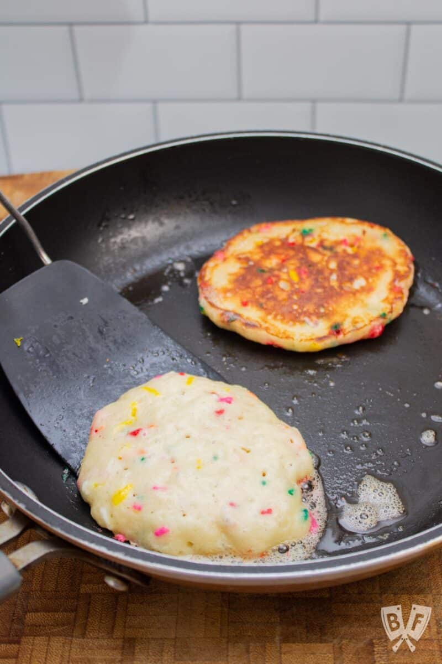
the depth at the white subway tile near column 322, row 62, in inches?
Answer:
41 in from the camera.
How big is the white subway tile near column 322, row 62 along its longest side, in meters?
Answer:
It measures roughly 0.15 m.
